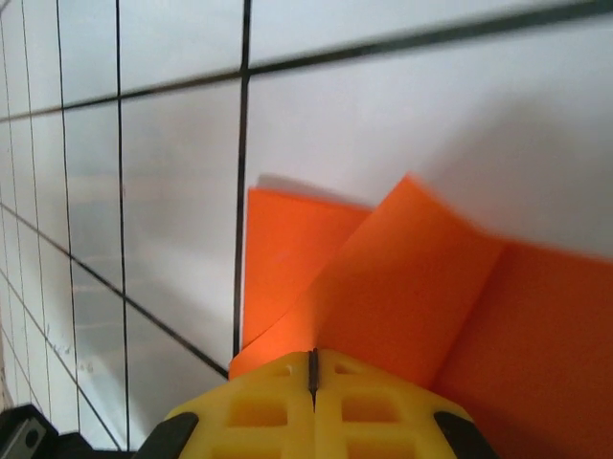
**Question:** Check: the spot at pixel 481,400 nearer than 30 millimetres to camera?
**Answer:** No

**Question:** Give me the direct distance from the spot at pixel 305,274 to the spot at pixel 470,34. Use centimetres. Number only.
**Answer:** 6.3

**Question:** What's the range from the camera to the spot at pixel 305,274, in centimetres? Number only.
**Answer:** 9.8

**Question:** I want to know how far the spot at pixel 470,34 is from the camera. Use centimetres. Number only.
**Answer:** 6.6

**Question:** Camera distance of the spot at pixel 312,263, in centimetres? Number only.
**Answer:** 9.6

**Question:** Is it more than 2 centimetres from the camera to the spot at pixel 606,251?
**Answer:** Yes

